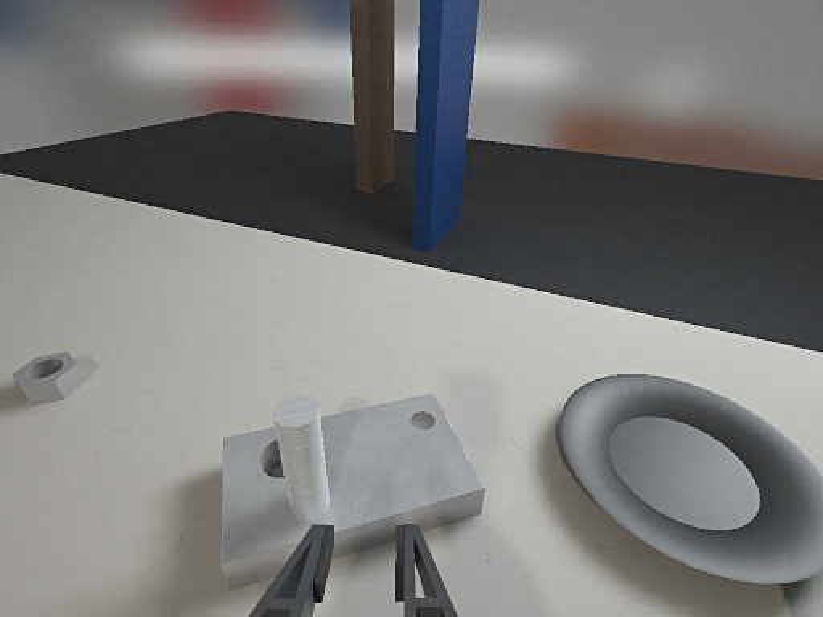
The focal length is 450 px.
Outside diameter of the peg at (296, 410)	0.019 meters
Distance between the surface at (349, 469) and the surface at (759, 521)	0.217 meters
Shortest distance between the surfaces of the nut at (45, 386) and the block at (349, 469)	0.136 meters
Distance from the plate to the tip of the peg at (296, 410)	0.063 meters
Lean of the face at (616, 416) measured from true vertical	63°
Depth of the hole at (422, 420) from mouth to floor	0.005 meters
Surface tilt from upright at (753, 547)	72°
